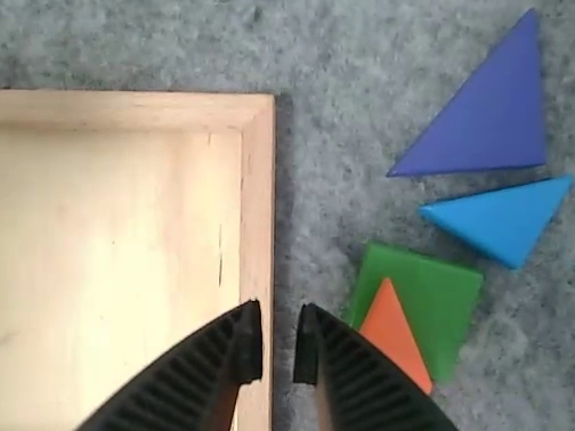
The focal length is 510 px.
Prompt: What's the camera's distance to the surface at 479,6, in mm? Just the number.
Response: 168

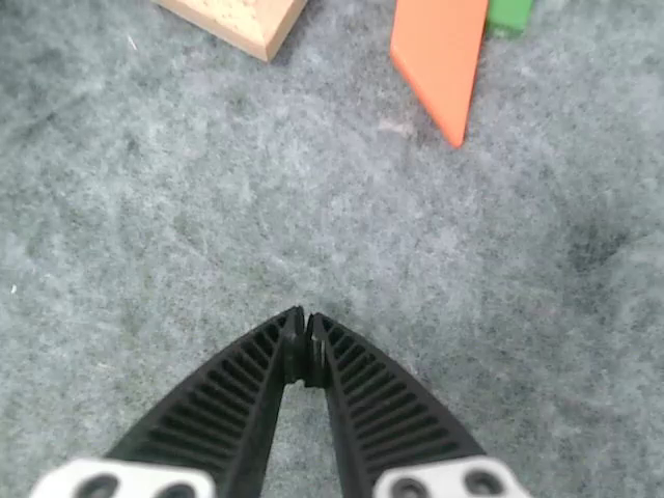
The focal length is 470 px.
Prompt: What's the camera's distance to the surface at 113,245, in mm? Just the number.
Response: 152

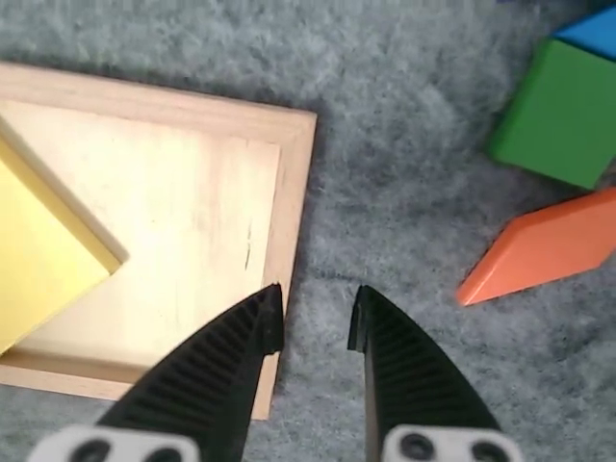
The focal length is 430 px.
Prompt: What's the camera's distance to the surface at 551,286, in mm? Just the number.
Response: 163

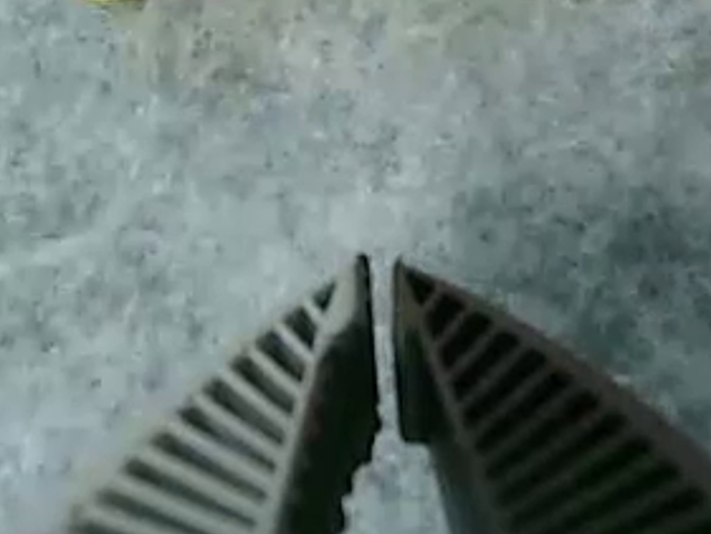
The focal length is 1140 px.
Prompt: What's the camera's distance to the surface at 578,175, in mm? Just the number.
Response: 165

